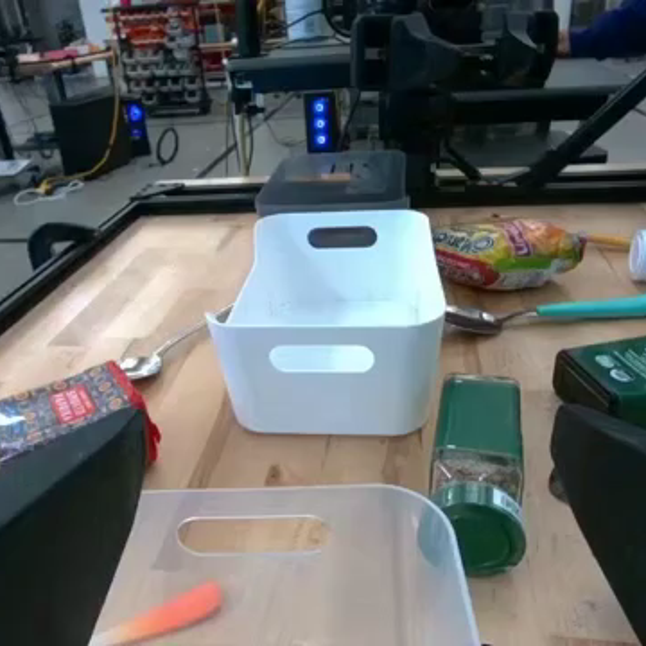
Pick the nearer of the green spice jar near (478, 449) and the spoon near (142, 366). The green spice jar.
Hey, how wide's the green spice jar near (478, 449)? 4.1cm.
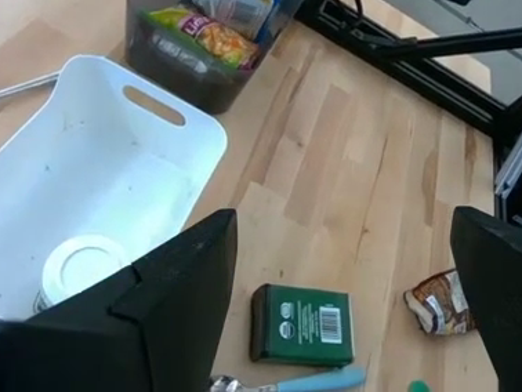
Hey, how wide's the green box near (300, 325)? 5.8cm.
